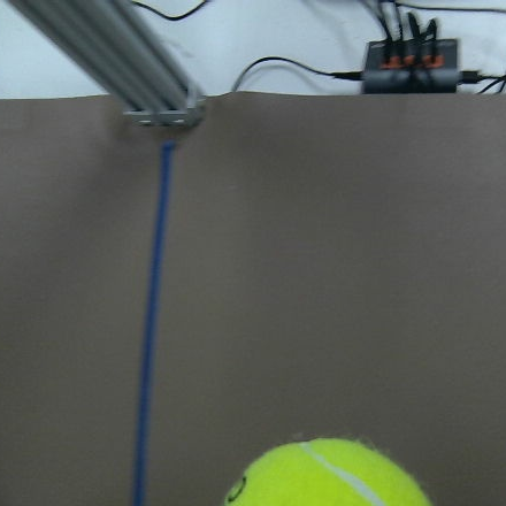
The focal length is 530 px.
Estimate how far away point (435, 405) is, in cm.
40.2
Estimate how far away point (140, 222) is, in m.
0.50
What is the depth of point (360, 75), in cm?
51.4
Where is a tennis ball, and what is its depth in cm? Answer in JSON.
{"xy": [321, 495], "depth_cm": 14.0}
